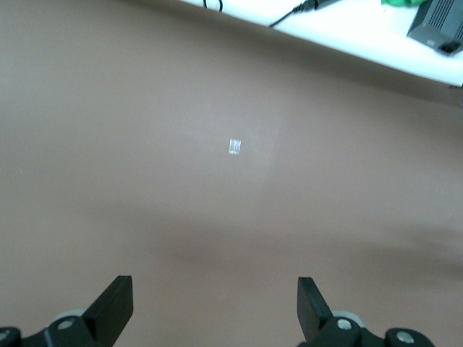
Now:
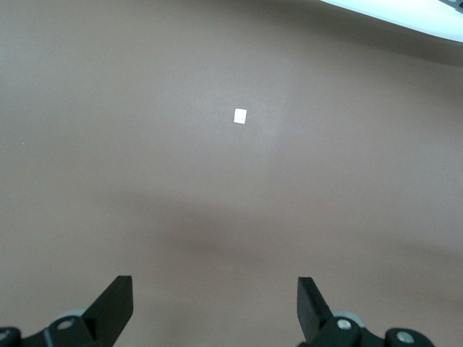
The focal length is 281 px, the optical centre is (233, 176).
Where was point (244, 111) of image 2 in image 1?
[239, 142]
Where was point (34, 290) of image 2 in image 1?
[22, 319]
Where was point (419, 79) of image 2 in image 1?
[404, 115]
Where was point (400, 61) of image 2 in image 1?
[386, 97]
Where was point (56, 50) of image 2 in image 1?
[59, 81]
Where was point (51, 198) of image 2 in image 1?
[46, 224]
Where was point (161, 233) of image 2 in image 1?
[155, 260]
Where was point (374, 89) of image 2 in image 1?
[362, 123]
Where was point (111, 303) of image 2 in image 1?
on the gripper
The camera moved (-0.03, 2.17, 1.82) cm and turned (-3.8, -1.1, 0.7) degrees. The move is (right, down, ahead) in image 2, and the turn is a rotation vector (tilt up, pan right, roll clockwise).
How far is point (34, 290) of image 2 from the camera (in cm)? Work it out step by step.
Match in image 1: (22, 319)
Lens distortion: small
Corrected for the turn = (22, 319) rotated by (3.8, 1.1, -0.7) degrees = (38, 297)
Parallax in y = 297 − 290 = 7 px, too small to triangulate
Depth ≈ 65.1 cm
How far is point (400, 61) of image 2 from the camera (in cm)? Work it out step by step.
Match in image 1: (386, 97)
Lens distortion: small
Corrected for the turn = (386, 97) rotated by (3.8, 1.1, -0.7) degrees = (395, 74)
Parallax in y = 74 − 61 = 13 px
Pixels from centre = 74 − 176 = -102 px
Depth = (focal length × move down − pixels from centre × move ahead) ÷ parallax = (281 × 2.17 − (-102) × 1.82) ÷ 13 = (609.77 − (-185.64)) ÷ 13 = 795.41 ÷ 13 = 61.2 cm
